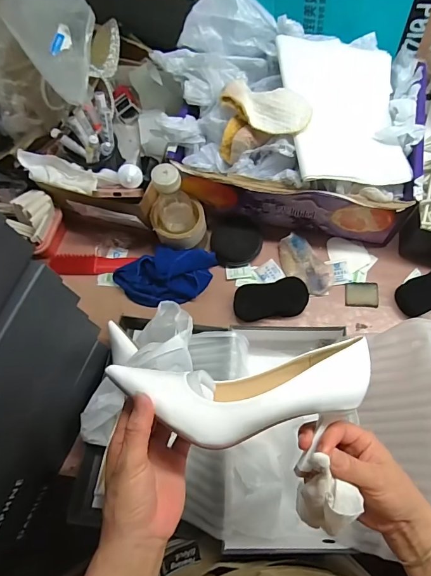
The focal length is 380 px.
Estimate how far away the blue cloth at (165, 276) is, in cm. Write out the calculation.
Edges: (112, 277), (218, 263)
Real size: about 18.7 cm
Apparent size = sqrt((218 - 112)^2 + (277 - 263)^2) = 107 px
Depth = focal length * real size / apparent size = 380 * 18.7 / 107 = 66.4 cm
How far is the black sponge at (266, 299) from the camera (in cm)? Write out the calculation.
Edges: (232, 304), (309, 294)
Real size: about 13.6 cm
Apparent size = sqrt((309 - 232)^2 + (304 - 294)^2) = 78 px
Depth = focal length * real size / apparent size = 380 * 13.6 / 78 = 66.3 cm
